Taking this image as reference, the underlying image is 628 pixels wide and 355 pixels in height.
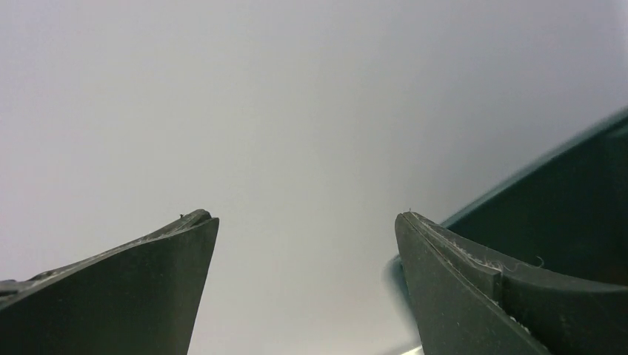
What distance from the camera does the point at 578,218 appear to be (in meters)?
0.348

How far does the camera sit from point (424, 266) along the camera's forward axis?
0.371 ft

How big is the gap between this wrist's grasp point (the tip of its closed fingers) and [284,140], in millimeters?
285

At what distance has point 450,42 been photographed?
0.373 metres

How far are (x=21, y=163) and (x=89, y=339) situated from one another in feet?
1.669

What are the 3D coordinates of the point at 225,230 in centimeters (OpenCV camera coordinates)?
(-13.0, 8.1, 48.7)

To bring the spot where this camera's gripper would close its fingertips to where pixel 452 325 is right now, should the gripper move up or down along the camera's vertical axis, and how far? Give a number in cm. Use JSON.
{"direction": "down", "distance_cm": 2.4}

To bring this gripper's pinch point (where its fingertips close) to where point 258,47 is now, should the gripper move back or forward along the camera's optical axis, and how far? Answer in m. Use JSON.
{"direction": "forward", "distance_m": 0.216}

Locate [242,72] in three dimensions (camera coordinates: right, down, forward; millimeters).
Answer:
(-82, -124, 379)

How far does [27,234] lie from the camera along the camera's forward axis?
483mm

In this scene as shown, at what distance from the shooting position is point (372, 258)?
51.9 centimetres

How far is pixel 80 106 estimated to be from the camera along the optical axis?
1.306 ft

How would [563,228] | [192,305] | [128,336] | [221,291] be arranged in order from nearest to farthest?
[128,336] < [192,305] < [563,228] < [221,291]

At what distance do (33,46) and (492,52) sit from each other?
0.538 metres

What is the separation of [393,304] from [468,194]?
0.780 ft

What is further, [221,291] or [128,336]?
[221,291]

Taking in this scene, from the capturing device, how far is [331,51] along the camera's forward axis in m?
0.370

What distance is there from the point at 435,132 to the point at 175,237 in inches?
15.38

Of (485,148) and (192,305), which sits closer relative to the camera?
(192,305)

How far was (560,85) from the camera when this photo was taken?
1.318 ft

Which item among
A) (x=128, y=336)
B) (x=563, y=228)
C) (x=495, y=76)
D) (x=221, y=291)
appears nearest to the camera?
(x=128, y=336)

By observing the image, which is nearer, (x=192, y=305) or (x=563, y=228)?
(x=192, y=305)

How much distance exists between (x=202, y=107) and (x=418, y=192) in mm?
317

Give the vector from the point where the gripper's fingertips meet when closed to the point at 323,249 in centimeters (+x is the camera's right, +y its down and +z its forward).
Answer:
(2.2, 9.6, 35.8)

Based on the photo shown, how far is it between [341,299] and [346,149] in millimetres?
278

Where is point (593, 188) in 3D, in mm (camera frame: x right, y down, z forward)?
(298, 12, 336)

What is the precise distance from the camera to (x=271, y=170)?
1.458 feet
